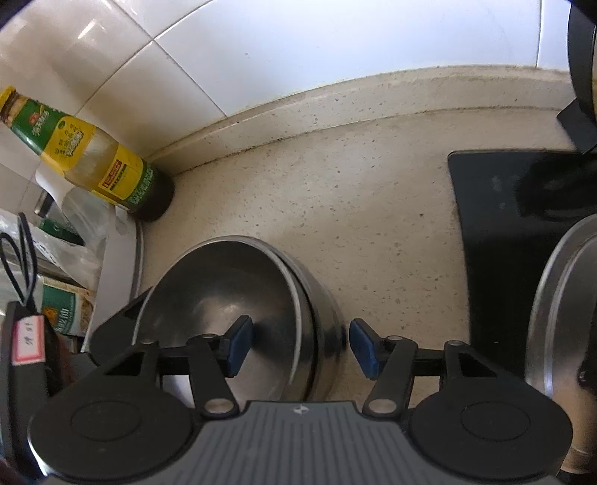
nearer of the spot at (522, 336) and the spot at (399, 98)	spot at (522, 336)
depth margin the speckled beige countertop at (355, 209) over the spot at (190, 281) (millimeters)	56
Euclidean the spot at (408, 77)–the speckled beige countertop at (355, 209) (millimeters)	133
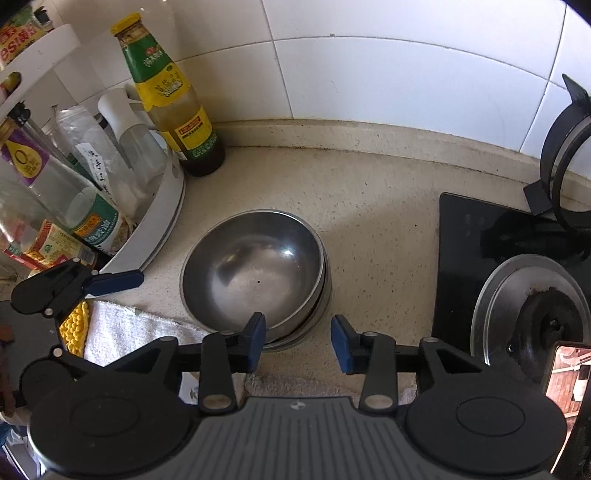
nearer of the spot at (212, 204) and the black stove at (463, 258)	black stove at (463, 258)
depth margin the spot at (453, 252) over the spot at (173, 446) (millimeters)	236
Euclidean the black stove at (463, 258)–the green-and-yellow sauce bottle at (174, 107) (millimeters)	388
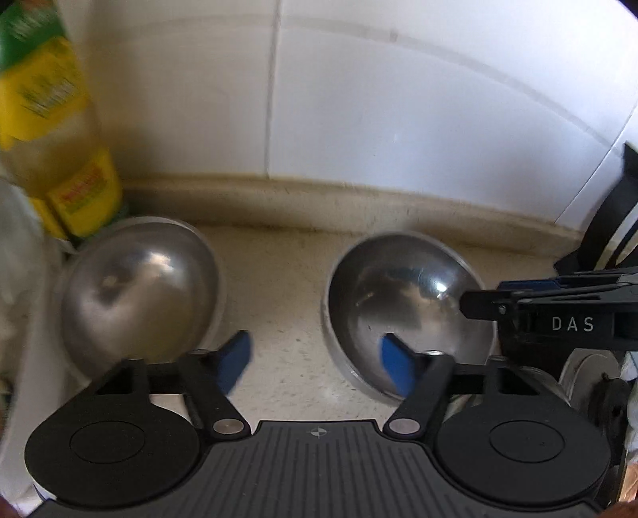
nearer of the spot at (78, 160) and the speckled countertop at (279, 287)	spot at (78, 160)
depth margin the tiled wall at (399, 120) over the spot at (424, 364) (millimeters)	106
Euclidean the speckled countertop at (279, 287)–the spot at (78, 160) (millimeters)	181
